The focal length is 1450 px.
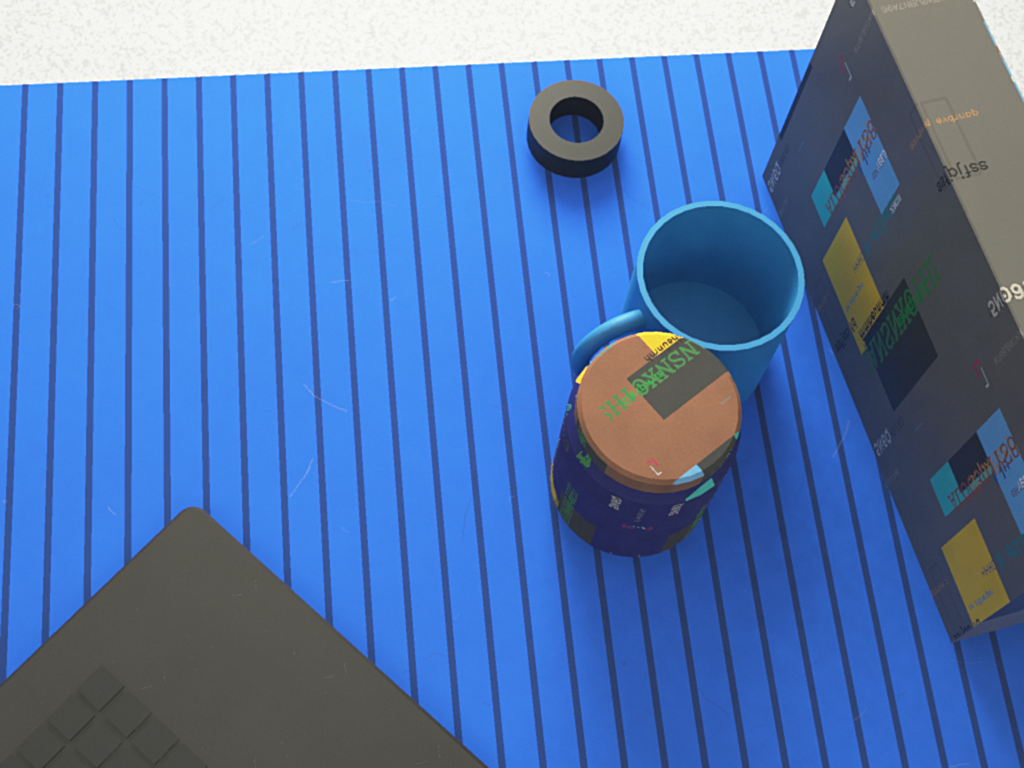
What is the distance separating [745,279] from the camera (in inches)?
31.41

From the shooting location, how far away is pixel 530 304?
815 mm

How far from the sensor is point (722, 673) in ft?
2.421

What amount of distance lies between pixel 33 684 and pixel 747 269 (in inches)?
16.74

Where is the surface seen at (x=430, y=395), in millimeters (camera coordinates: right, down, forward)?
(-44, 6, 789)

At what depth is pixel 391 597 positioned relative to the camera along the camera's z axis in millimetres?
743

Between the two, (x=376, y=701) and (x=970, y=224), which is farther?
(x=376, y=701)

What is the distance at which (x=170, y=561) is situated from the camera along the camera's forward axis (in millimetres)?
731

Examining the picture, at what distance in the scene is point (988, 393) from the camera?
2.137ft

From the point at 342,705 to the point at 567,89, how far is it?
37.9 centimetres

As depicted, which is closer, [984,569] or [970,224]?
[970,224]

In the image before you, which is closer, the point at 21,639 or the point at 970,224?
the point at 970,224

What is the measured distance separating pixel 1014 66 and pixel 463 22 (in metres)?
0.657

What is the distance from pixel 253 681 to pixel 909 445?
1.156 feet

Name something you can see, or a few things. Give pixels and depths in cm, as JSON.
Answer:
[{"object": "jar", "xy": [645, 443], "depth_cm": 66.7}, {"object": "mug", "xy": [711, 288], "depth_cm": 82.2}]

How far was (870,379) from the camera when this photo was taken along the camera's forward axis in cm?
77.4

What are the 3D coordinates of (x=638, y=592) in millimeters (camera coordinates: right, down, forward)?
(66, 108, 752)

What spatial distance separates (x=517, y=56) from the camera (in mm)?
1681
